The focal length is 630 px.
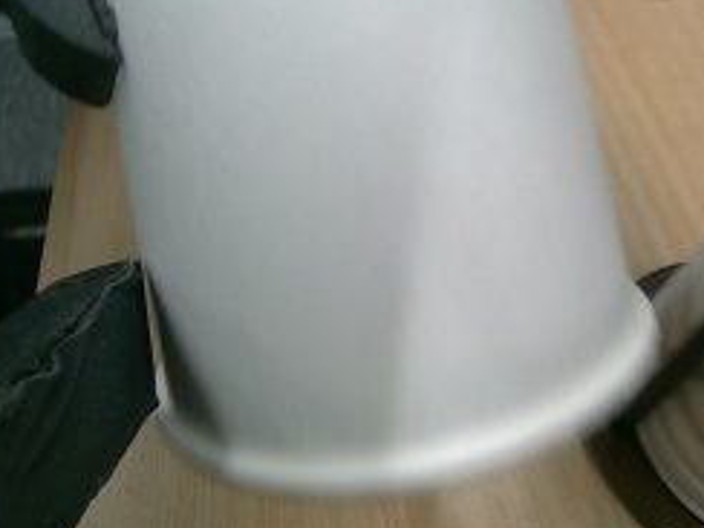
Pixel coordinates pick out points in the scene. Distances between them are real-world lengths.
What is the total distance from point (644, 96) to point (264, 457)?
0.854ft

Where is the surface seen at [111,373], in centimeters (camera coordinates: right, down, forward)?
(-3.0, 1.4, 8.0)

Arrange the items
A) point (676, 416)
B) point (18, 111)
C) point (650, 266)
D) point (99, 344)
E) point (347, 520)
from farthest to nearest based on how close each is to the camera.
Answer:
point (18, 111)
point (650, 266)
point (347, 520)
point (676, 416)
point (99, 344)

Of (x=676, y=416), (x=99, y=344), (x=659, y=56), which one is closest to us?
(x=99, y=344)

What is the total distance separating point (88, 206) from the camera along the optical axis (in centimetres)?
24.8

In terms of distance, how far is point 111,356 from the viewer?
3.14 inches

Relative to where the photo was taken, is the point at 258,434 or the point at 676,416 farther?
the point at 676,416

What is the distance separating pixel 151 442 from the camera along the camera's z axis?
200mm

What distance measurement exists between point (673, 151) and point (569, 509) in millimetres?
162

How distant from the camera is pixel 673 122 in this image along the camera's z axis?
271 millimetres

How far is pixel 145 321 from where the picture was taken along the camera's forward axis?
3.57 inches

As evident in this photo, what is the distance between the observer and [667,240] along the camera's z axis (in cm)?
23.9

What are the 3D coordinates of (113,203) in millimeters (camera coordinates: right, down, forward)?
(-92, -24, 249)

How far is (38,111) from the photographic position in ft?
3.335

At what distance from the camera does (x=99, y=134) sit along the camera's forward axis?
26.8 centimetres

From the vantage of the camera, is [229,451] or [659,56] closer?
[229,451]

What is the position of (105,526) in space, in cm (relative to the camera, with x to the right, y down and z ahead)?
(-7.1, 7.6, 18.8)

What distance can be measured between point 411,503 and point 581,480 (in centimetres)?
5.4

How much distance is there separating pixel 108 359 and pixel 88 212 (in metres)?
0.185

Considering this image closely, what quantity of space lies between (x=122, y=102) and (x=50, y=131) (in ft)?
3.351

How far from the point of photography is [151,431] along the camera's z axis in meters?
0.202

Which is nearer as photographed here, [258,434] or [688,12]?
[258,434]

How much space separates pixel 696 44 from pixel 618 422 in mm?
215
